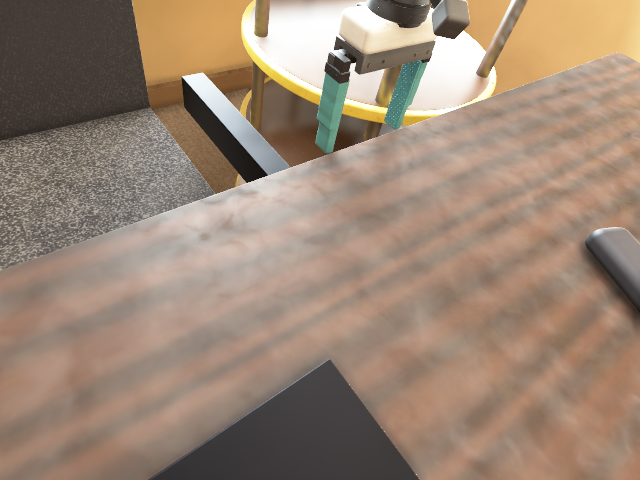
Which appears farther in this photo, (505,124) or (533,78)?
(533,78)

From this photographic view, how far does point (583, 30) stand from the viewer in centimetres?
169.0

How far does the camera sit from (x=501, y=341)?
14.48 inches

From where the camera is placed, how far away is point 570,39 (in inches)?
68.46

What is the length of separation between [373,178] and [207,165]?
1.17m

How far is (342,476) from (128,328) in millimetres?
193

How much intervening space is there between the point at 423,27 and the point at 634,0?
1.69 metres

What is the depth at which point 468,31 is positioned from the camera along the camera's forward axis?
2.08 meters

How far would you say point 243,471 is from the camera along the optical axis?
0.853 ft

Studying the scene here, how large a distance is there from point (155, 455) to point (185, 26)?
65.18 inches

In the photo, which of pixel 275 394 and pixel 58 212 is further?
pixel 58 212

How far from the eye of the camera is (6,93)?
2.101ft

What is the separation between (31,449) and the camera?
25.6cm

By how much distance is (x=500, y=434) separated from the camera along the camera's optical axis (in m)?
0.31

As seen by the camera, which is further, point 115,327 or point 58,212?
point 58,212

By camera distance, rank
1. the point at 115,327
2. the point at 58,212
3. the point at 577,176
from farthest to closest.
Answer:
the point at 58,212 → the point at 577,176 → the point at 115,327

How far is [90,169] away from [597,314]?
747 millimetres

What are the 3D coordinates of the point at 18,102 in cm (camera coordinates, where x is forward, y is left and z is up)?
(66.0, 49.4, 22.5)

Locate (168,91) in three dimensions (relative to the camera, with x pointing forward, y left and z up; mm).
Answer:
(1662, 626, 613)

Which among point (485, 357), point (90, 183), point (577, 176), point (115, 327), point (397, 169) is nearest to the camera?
point (115, 327)

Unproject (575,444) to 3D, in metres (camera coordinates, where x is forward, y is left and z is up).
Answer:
(0.319, -0.203, -0.162)

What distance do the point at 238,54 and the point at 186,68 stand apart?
0.802ft

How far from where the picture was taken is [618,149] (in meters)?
0.62
